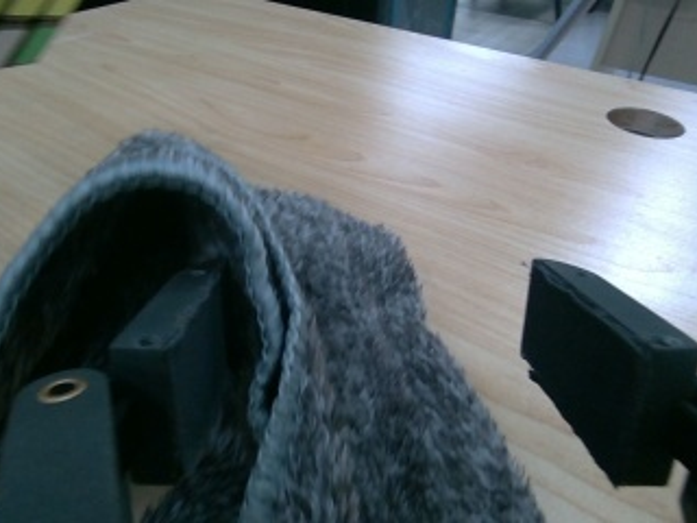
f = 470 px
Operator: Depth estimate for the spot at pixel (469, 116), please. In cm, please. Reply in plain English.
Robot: Around 32.9 cm.
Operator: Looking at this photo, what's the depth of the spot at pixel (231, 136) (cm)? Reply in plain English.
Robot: Estimated at 29.8 cm.
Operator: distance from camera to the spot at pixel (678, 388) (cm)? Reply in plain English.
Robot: Close to 6.8 cm.
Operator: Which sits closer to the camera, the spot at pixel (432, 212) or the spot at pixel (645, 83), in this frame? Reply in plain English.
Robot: Closer: the spot at pixel (432, 212)
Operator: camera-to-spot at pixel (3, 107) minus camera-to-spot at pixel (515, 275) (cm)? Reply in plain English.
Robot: Around 11.5 cm, I think.
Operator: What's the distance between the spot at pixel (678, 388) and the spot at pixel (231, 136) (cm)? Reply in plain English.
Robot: Somewhere around 27.8 cm.
